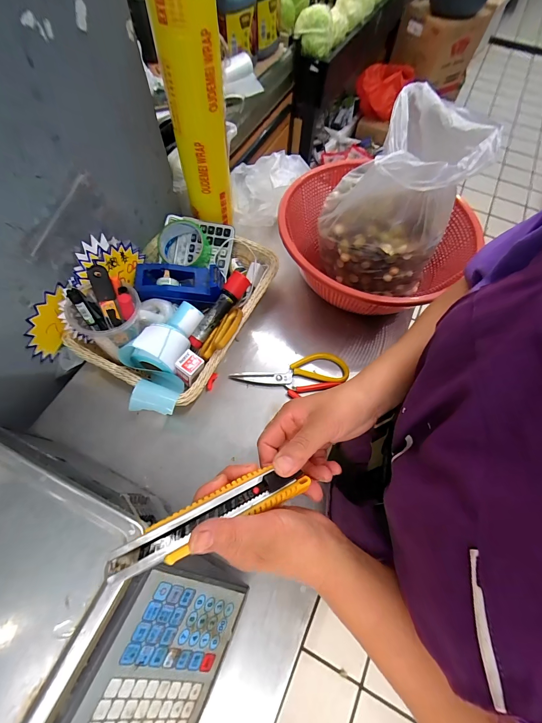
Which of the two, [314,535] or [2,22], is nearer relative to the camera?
[314,535]

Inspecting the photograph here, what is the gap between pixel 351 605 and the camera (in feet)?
0.703

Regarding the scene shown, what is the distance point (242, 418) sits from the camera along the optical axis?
515 mm

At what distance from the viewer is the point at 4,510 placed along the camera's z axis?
0.290 m

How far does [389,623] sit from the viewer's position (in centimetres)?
20.7

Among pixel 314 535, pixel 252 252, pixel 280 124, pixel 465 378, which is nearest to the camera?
pixel 465 378

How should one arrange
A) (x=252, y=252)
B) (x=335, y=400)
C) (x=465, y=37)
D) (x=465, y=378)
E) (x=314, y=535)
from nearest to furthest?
(x=465, y=378), (x=314, y=535), (x=335, y=400), (x=252, y=252), (x=465, y=37)

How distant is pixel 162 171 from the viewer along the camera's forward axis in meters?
0.545

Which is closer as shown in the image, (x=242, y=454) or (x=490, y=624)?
(x=490, y=624)

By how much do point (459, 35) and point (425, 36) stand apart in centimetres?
16.5

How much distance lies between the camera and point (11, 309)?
409 mm

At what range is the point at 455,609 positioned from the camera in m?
0.152

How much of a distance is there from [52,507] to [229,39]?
1.264m

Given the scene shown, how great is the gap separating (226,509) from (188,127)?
1.869ft

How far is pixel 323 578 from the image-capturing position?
219 millimetres

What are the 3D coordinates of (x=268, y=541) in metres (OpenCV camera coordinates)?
(-0.002, 0.128, 0.214)

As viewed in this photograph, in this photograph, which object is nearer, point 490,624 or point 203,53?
point 490,624

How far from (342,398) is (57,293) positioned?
17.43 inches

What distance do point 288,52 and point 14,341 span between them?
1364 millimetres

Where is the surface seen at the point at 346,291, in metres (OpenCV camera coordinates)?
(0.116, -0.107, 0.471)

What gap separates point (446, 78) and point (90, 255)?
7.323ft

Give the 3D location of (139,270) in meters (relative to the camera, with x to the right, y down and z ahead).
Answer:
(-0.233, -0.160, 0.537)

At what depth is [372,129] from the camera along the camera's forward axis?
1695mm
